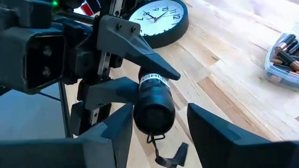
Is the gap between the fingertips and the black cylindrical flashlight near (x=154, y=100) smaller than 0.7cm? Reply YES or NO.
NO.
